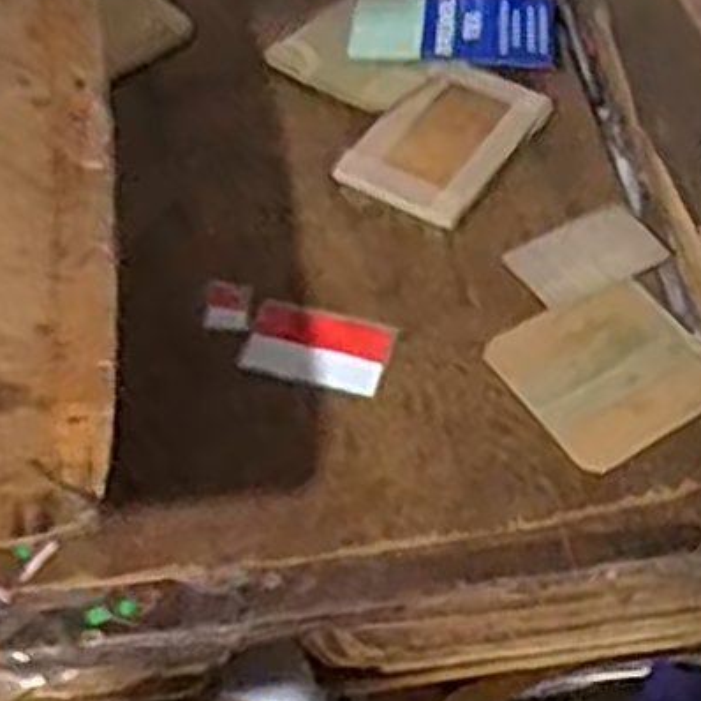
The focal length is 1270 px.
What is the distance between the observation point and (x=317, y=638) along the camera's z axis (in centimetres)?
69.4

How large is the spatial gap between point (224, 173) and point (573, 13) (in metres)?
0.307

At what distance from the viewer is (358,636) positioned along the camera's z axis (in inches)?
27.10

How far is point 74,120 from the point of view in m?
0.649

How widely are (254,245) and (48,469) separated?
30.4cm

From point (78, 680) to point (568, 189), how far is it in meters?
0.443

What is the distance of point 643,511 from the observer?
0.692 meters

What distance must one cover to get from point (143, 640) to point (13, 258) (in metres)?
0.204

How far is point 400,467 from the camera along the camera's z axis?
27.83 inches

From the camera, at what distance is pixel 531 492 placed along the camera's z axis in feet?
2.286

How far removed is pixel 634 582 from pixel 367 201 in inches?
12.07

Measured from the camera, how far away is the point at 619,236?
2.709 feet

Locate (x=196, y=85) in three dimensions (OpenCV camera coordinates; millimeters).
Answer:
(-105, -180, 899)

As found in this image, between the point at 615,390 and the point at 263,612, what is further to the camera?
the point at 615,390

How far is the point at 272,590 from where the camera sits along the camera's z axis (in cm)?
66.8

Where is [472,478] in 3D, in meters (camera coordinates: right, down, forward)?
(0.068, 0.071, 0.702)

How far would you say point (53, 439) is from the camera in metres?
0.519

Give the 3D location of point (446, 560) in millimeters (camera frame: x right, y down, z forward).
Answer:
(51, 113, 675)

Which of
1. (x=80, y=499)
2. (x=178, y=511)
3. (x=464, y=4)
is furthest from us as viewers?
(x=464, y=4)

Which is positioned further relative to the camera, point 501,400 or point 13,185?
point 501,400

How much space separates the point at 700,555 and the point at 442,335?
200 mm

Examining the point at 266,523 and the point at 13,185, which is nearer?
the point at 13,185

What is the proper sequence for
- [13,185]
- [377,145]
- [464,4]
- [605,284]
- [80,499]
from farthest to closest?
1. [464,4]
2. [377,145]
3. [605,284]
4. [13,185]
5. [80,499]
